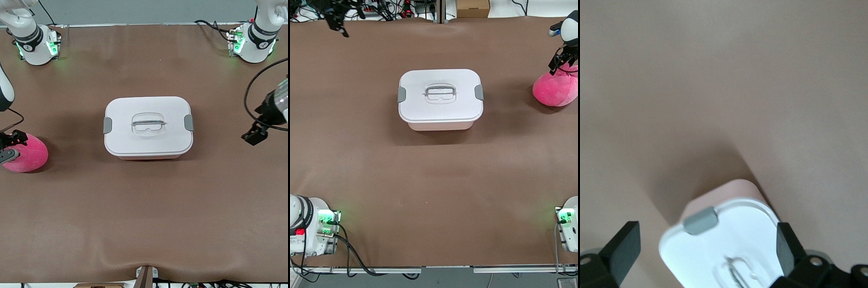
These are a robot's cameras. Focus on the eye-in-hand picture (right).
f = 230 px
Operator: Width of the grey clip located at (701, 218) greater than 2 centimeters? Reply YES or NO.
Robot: YES
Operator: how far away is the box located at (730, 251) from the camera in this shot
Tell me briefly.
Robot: 43.4 centimeters or so.
